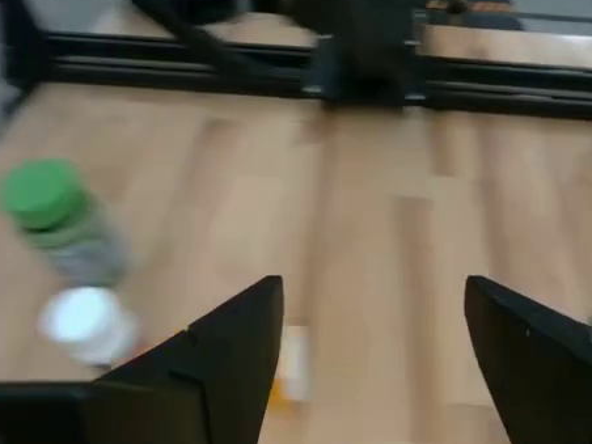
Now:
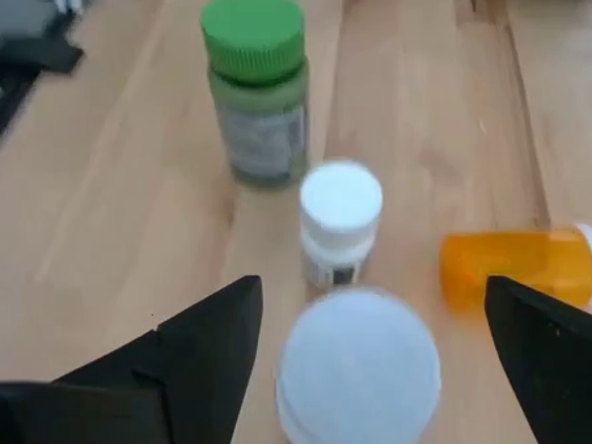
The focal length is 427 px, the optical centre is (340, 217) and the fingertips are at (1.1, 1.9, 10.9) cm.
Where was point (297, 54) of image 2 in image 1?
[61, 210]
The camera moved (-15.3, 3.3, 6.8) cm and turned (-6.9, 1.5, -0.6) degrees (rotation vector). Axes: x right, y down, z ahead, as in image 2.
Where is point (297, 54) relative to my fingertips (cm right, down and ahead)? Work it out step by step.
Match in image 1: (61, 210)
Lens distortion: small
With the camera's turn undone = (61, 210) rotated by (6.9, -1.5, 0.6) degrees = (42, 155)
Disparity in x = 42 − 297 = -255 px
Pixels from centre = 42 − 340 = -298 px
Depth = (focal length × move right − pixels from centre × move ahead) / disparity = (427 × (-15.3) − (-298) × 6.8) / (-255) = (-6533.1 − (-2026.4)) / (-255) = -4506.7 / (-255) = 17.7 cm
Right of the camera = (x − centre x) × depth / focal length = (297 − 340) × 17.7 / 427 = -1.8 cm
Down from the camera = (y − centre y) × depth / focal length = (54 − 217) × 17.7 / 427 = -6.8 cm
Offset = (right, down, depth) − fingertips = (-1.8, -6.8, 17.7) − (1.1, 1.9, 10.9) = (-2.9, -8.7, 6.8) cm
Is that point where the fingertips would close? no
